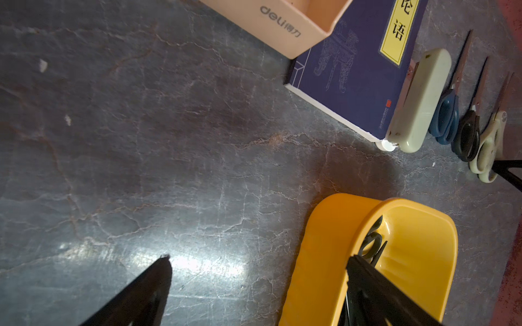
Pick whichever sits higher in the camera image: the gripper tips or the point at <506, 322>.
The gripper tips
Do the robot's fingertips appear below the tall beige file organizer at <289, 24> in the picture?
Yes
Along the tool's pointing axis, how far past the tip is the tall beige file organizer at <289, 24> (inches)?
3.4 in
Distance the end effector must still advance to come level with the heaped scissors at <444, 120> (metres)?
0.198 m
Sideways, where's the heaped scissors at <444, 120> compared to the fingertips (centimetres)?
Right: 26.8 cm
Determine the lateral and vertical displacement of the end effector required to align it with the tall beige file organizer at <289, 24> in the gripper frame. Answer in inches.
Right: 0.8 in, up: 4.3 in
